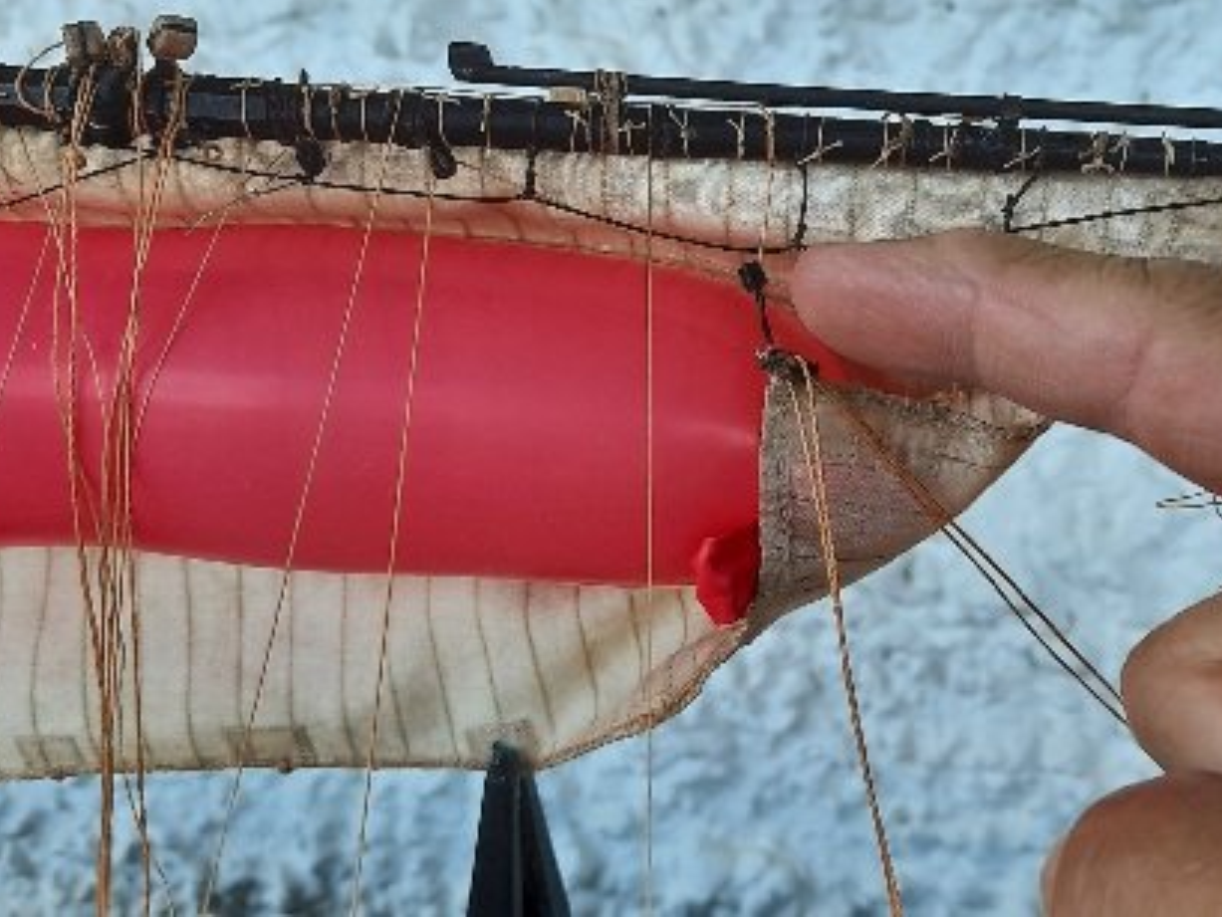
Checking the rigging line at pixel 1172,207 against the thin rope at pixel 990,569, the farther from the camera turns out to be the thin rope.
The spot at pixel 802,515 sits 26 cm from the camera.
From the lens, the spot at pixel 718,49 is about 37 cm away.
The Euclidean distance from the thin rope at pixel 990,569 to the spot at pixel 718,49 measures 8 cm.
From the lens, the spot at pixel 838,655 is about 38 cm away.
